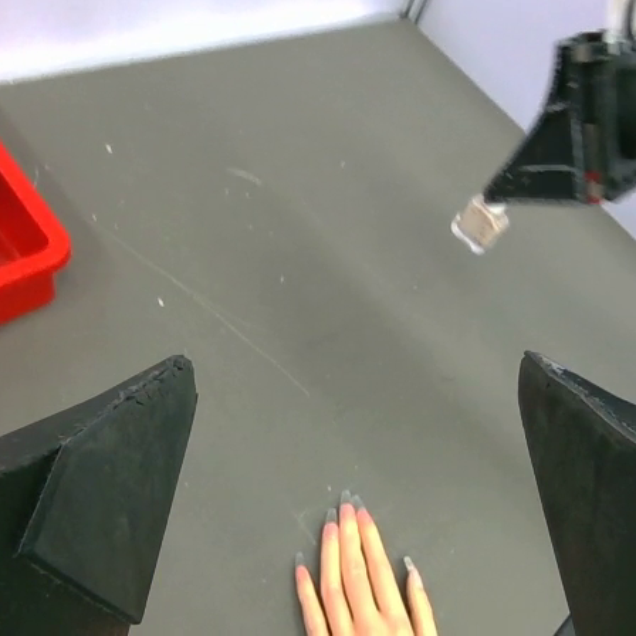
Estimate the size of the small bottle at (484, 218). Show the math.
Real size: about 4.0 cm
Endpoints: (464, 241), (497, 204)
Size in pixels = sqrt((497 - 464)^2 + (241 - 204)^2) = 50 px
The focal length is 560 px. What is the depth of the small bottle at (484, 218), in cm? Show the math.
Distance = focal length * real size / size in pixels = 560 * 4.0 / 50 = 44.8 cm
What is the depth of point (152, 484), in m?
0.120
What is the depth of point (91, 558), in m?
0.093
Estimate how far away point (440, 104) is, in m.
0.783
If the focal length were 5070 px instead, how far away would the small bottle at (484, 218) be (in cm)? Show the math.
Distance = focal length * real size / size in pixels = 5070 * 4.0 / 50 = 405.6 cm
